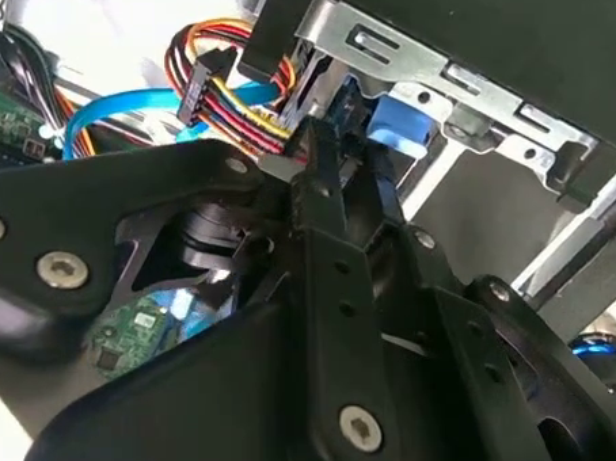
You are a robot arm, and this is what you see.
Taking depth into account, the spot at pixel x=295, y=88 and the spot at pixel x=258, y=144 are 0.057 meters apart.
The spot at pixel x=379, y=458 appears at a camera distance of 0.062 meters.
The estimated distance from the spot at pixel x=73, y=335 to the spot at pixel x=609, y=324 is 0.431 meters.
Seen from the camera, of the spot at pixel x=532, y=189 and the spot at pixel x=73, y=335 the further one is the spot at pixel x=532, y=189.
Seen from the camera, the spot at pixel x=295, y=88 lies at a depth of 0.200 meters.
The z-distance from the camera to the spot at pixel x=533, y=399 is 0.104 meters.
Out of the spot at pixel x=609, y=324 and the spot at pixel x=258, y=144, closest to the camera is the spot at pixel x=258, y=144.
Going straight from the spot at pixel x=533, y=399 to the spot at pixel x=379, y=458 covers 0.055 meters.
